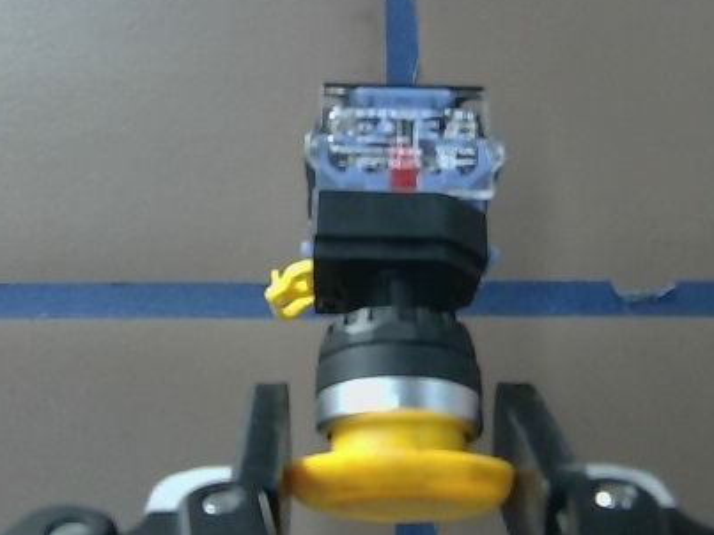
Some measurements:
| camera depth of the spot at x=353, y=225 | 14.6 centimeters. |
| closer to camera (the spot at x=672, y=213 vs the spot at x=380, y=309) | The spot at x=380, y=309. |
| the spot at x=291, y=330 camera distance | 21.7 centimeters. |
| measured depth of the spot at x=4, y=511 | 20.2 centimeters. |
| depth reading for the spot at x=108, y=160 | 23.5 centimeters. |
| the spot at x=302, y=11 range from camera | 25.2 centimeters. |
